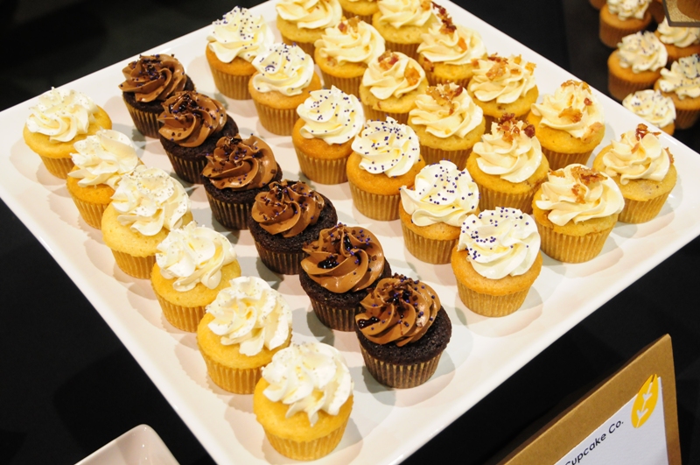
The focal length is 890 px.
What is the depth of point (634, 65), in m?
0.732
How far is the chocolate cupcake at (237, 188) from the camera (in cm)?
55.5
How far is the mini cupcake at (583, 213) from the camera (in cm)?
50.8
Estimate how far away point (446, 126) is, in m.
0.568
